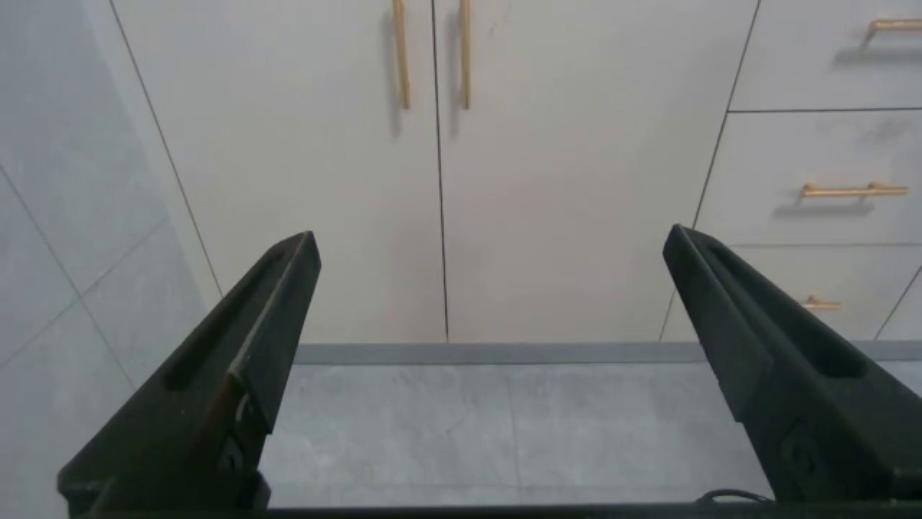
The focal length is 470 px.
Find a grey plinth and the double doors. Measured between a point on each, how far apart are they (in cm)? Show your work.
Grey plinth: pixel (476, 353), depth ≈ 96.6 cm
Double doors: pixel (431, 159), depth ≈ 68.1 cm
Offset in the image plane ≈ 34.6 cm
Depth offset = 96.6 - 68.1 = 28.5 cm
Total distance = sqrt(offset in the image plane^2 + depth offset^2) = sqrt(34.6^2 + 28.5^2) = 44.8 cm
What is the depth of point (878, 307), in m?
0.854
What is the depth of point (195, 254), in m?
0.763
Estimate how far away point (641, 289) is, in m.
0.824
